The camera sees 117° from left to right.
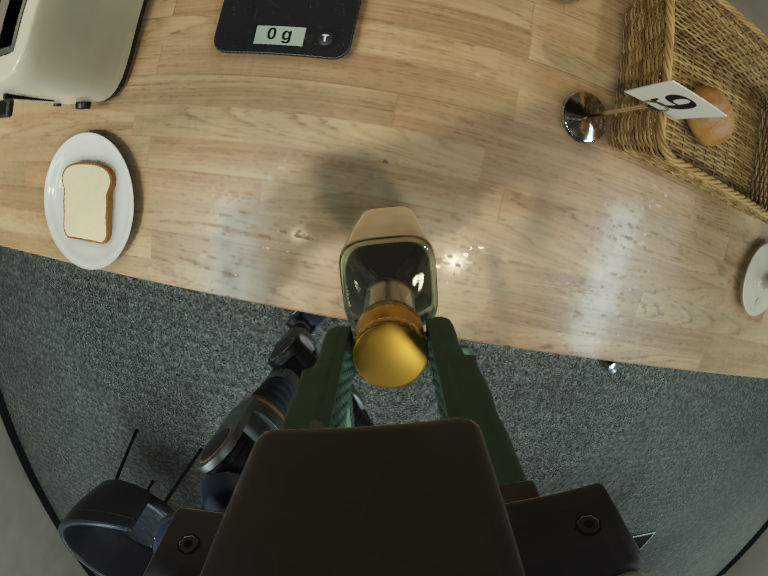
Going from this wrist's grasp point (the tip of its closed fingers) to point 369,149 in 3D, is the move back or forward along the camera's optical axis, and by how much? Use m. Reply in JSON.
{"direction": "forward", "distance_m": 0.247}

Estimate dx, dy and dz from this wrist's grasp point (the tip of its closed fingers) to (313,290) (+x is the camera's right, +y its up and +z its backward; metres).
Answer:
(-0.091, 0.020, -0.301)

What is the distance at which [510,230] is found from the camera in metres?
0.442

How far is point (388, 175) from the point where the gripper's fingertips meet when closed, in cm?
29.8

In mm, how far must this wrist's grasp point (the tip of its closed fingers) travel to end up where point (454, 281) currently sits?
309

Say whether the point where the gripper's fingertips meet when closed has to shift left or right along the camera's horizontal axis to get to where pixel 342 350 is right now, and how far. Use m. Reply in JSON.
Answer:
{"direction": "left", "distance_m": 0.018}

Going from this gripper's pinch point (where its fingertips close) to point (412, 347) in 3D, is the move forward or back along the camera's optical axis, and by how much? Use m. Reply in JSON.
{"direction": "back", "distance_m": 0.020}

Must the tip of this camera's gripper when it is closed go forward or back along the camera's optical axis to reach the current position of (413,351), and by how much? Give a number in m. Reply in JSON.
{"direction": "back", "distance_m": 0.019}

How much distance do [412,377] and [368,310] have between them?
3.5cm

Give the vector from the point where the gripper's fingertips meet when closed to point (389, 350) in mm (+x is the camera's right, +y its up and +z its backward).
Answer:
(0, -2, 19)

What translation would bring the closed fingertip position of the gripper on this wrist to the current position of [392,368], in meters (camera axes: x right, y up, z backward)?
(0.001, -0.010, 0.017)

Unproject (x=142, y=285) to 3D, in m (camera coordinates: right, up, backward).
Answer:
(-1.063, 0.011, -1.429)

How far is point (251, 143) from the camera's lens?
411 millimetres

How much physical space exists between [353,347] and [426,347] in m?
0.029

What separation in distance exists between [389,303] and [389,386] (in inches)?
1.41

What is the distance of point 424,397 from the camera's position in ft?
5.179

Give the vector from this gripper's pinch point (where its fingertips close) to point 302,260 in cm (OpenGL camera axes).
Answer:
(-10.3, 5.6, -28.9)

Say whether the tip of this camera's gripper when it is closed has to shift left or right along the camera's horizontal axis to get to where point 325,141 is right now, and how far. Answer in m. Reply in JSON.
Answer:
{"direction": "left", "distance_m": 0.070}

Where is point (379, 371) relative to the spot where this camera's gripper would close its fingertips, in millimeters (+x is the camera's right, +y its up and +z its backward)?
(-4, -11, 16)

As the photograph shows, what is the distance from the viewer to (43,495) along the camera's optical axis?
203.6cm
